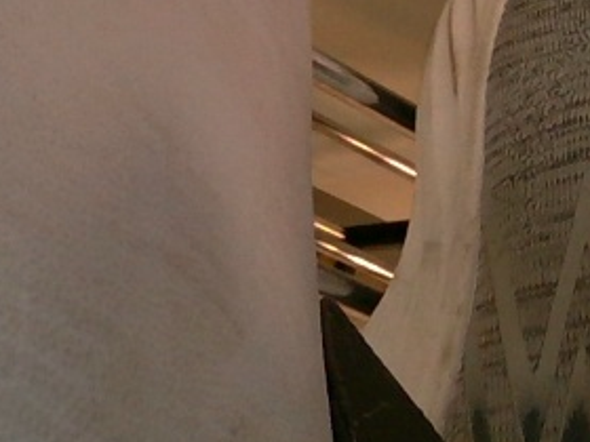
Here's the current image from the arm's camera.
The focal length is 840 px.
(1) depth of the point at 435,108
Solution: about 22.3cm
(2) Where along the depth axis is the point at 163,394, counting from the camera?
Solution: about 6.4cm
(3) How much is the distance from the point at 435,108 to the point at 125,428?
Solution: about 17.5cm
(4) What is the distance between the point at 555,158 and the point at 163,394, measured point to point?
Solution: about 14.1cm
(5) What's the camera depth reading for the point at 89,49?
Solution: about 6.2cm
